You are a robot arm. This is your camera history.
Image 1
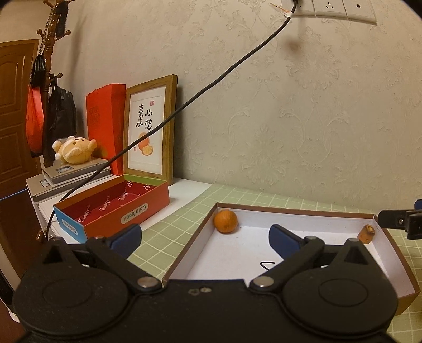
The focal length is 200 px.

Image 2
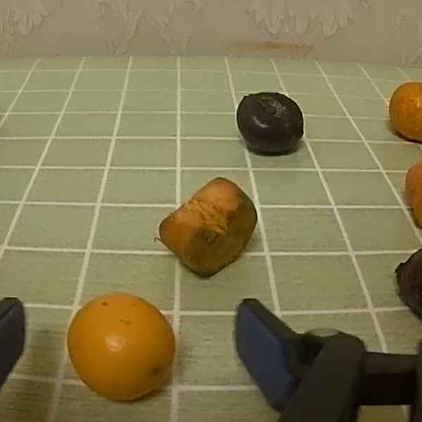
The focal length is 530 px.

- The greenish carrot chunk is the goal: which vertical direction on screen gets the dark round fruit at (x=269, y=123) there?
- Down.
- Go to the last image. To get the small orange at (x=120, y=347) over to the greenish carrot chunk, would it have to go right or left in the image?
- Right.
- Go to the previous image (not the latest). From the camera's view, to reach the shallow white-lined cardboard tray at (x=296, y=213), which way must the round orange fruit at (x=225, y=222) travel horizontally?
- Right.
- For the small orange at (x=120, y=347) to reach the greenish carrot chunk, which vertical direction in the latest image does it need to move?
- Up.
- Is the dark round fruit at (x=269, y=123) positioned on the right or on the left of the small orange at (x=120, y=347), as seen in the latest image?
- Right.
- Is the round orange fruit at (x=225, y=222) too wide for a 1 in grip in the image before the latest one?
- Yes.
